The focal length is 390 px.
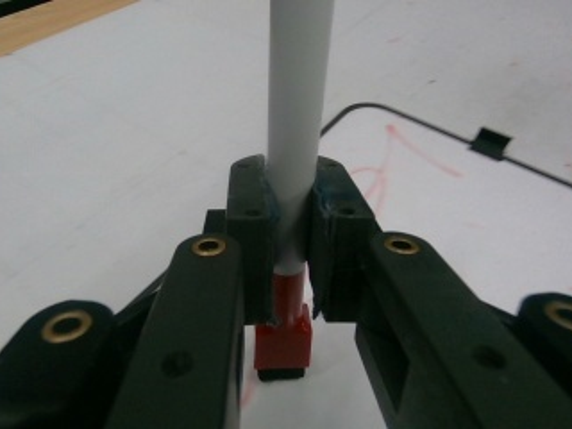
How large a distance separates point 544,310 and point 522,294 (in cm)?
9.8

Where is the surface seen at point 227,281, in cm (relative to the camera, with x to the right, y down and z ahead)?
(-1.0, 1.1, 6.5)

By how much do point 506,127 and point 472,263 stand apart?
110 mm

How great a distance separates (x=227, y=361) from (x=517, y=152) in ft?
0.702

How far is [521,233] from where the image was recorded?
0.555ft

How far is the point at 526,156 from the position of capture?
0.210 meters

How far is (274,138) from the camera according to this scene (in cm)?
8.8

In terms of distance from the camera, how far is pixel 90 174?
175 millimetres

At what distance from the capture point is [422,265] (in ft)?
0.232

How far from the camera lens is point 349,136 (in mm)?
202

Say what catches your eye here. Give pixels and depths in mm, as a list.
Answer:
- white barrel (299, 108): 83 mm

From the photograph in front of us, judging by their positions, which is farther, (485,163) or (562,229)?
(485,163)

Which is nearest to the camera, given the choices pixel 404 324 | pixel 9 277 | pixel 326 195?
pixel 404 324

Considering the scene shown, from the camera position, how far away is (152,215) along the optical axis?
16.3 cm

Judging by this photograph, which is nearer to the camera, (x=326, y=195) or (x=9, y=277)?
(x=326, y=195)

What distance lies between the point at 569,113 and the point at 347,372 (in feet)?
0.719

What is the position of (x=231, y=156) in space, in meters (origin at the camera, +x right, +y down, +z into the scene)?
(-0.027, -0.029, 0.191)

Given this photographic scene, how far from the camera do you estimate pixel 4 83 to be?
21.7cm
